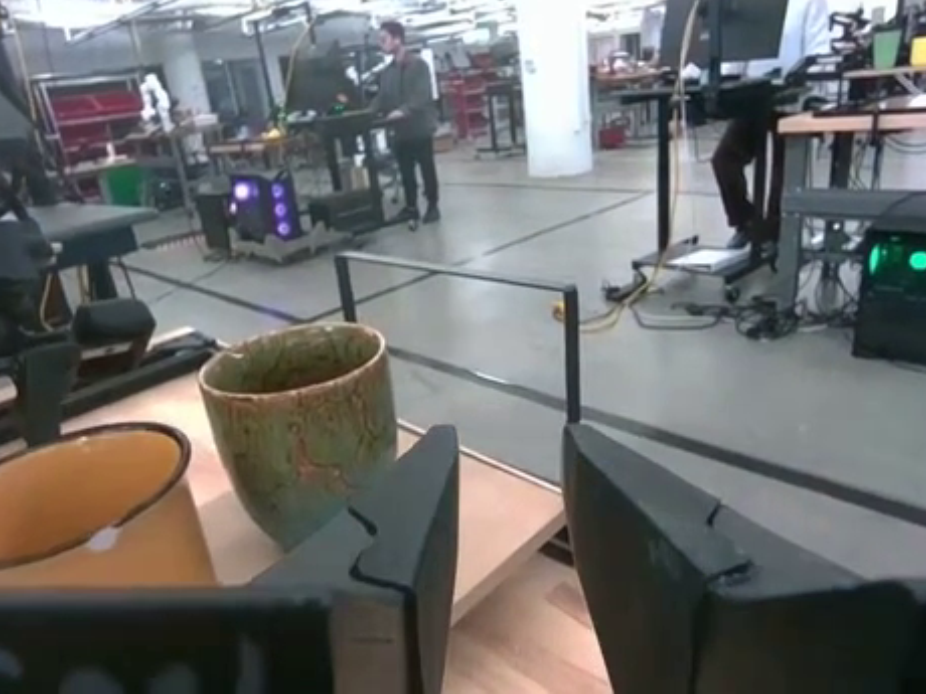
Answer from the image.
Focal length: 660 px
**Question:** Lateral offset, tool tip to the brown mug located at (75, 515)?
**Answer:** left: 199 mm

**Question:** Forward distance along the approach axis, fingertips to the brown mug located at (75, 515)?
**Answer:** 179 mm

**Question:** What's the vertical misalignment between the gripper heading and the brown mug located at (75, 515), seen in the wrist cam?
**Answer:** down: 145 mm

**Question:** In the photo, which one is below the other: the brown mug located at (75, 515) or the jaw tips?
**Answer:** the brown mug located at (75, 515)

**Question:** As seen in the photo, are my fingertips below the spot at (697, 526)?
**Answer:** no

